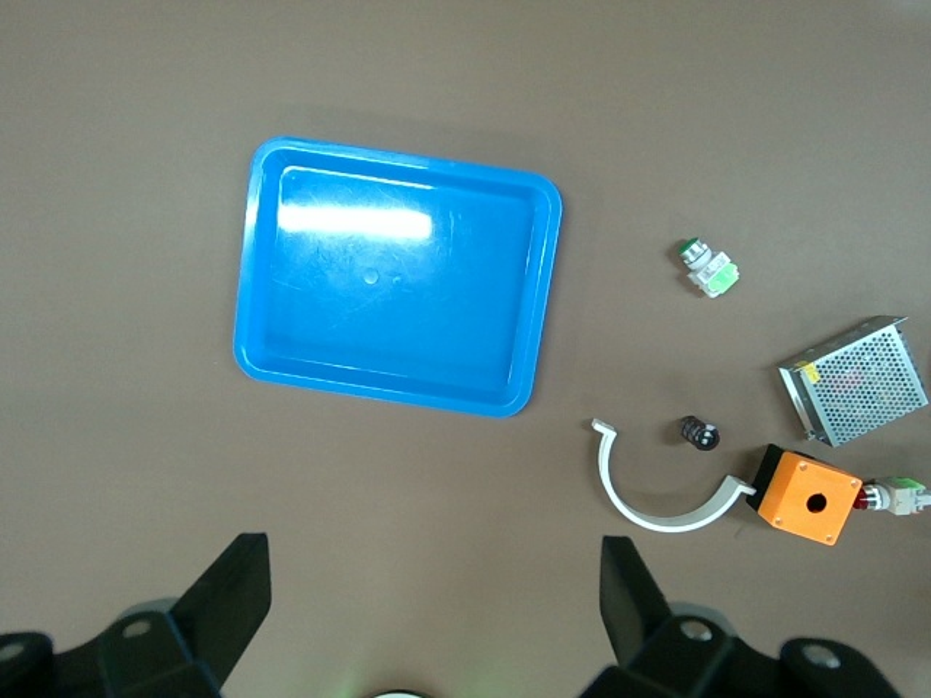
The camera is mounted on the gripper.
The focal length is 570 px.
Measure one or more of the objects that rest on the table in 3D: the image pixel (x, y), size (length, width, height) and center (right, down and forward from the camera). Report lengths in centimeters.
black cylindrical part: [704, 436], [3.0, 2.7, 4.7], [25.6, 9.1, 62.0] cm
blue plastic tray: [403, 278], [32.9, 26.2, 2.7], [-7.6, -7.5, 61.9] cm

